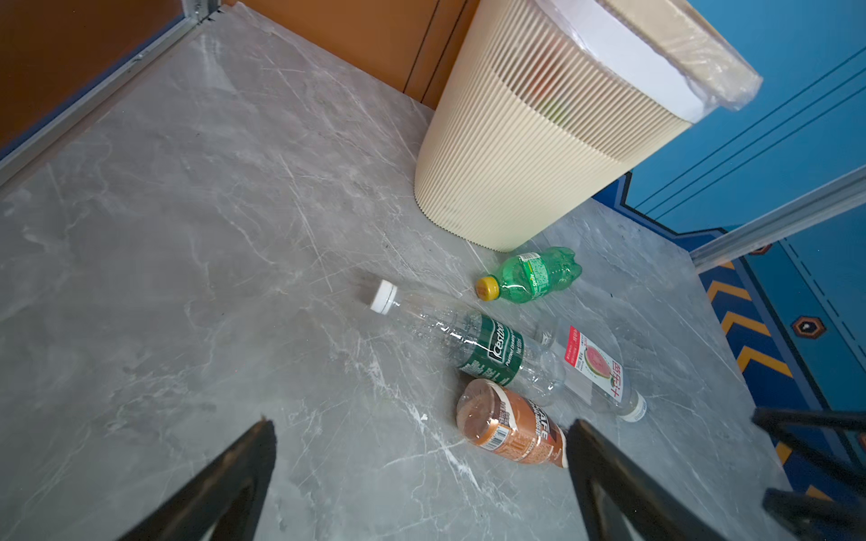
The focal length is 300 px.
(1) Is the red label @ (573, 350) sitting left or right of the fingertips?
Solution: right
(2) With depth held fixed, what translation aligns the gripper with the cream slatted bin @ (566, 96)? Report lengths in centimetres.
Solution: right 12.6 / up 9.2
(3) Lateral shift needed to align the end effector with the green plastic bottle @ (530, 275)? Report lengths in centimetres.
Solution: right 14.8
(4) What forward distance along the approach axis separates the fingertips from the green plastic bottle @ (530, 275)? Report lengths in centimetres. Leave out the unit.
Solution: 29.3
(5) The red label @ (573, 350) — depth? Report lengths in centimetres. Leave out the unit.
Solution: 38.2
(6) What's the depth of the cream slatted bin @ (566, 96) in this frame? Report lengths in centimetres. Leave out the unit.
Solution: 25.7
